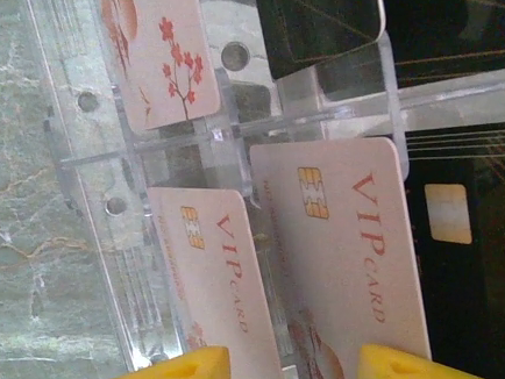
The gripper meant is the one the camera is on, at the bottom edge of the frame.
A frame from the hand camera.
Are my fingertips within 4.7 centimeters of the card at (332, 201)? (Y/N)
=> Y
